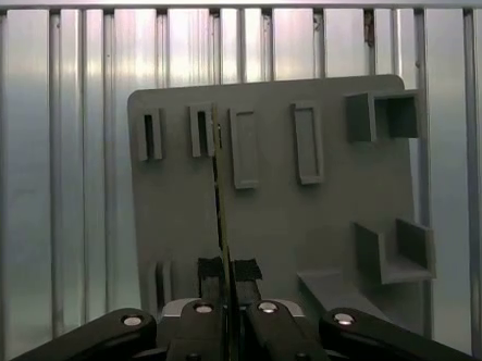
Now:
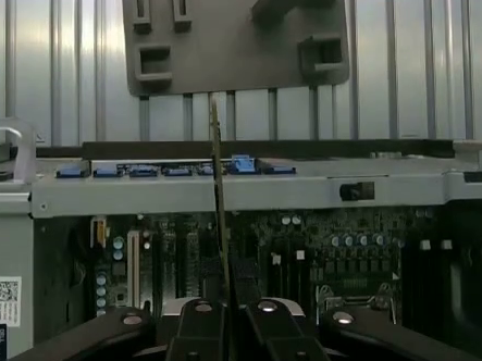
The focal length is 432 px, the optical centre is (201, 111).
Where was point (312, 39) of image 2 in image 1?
hidden
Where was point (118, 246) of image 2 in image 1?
out of view
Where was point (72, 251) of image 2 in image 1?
out of view
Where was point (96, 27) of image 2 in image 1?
[106, 300]
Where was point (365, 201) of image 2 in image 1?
out of view
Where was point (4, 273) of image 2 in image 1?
out of view
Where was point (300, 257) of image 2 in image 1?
out of view
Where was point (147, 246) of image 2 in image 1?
out of view
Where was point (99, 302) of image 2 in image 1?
out of view
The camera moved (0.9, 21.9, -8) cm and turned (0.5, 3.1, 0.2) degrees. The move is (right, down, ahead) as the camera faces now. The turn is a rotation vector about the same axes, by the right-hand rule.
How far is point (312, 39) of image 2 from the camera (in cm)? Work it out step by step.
In image 1: hidden, so can't triangulate
Estimated depth ~ 36.6 cm
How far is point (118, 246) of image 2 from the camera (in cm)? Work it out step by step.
In image 1: out of view, so can't triangulate
Estimated depth ~ 35.9 cm
